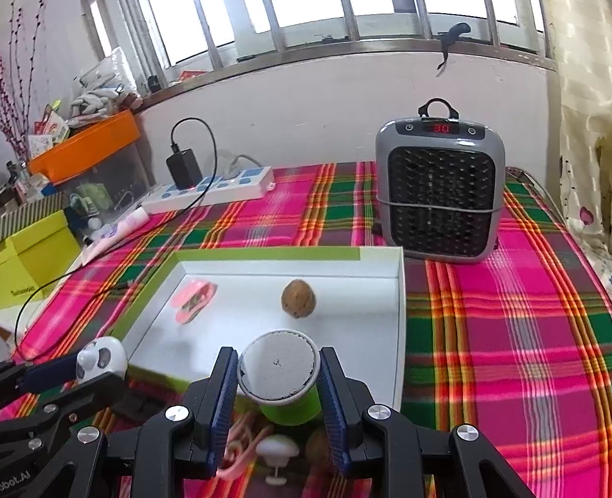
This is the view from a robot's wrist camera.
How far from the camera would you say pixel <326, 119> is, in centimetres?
54.2 centimetres.

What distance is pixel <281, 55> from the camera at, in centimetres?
48.1 centimetres.

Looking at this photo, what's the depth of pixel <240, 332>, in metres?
0.245 metres.

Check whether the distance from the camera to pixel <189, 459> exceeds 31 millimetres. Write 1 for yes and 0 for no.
1

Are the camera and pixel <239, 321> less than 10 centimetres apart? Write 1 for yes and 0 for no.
0

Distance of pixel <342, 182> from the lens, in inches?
18.0 inches.

